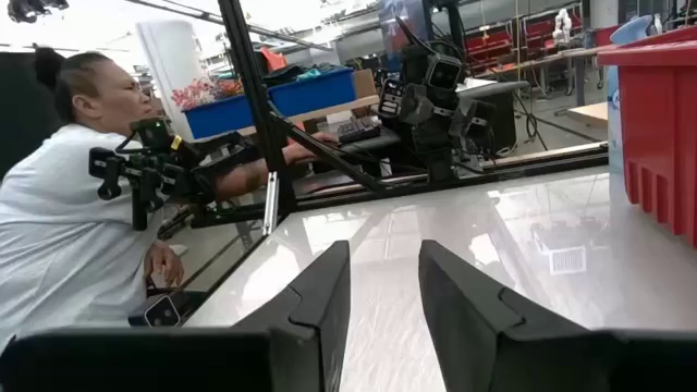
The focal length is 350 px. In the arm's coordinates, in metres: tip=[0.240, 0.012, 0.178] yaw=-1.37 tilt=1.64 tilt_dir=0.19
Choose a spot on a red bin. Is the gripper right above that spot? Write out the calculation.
Red bin: at (655, 60)
Where the gripper would land: below the image
Error right in the image ≈ 0.292 m
Error up in the image ≈ 0.261 m
Image right, in the arm's axes = (cos(yaw), sin(yaw)) = (cos(-1.37), sin(-1.37)) = (0.199, -0.980)
Image up, in the arm's axes = (-sin(yaw), cos(yaw)) = (0.980, 0.199)
Move = error right * image right + error up * image up = 0.292 * (0.199, -0.980) + 0.261 * (0.980, 0.199) = (0.314, -0.234) m
Goal = tip + move = (0.240, 0.012) + (0.314, -0.234) = (0.554, -0.222) m
Length of the move = sqrt(0.314^2 + (-0.234)^2) = 0.392 m
Lined up (within 0.02 m)? 0.392 >= 0.02, so no
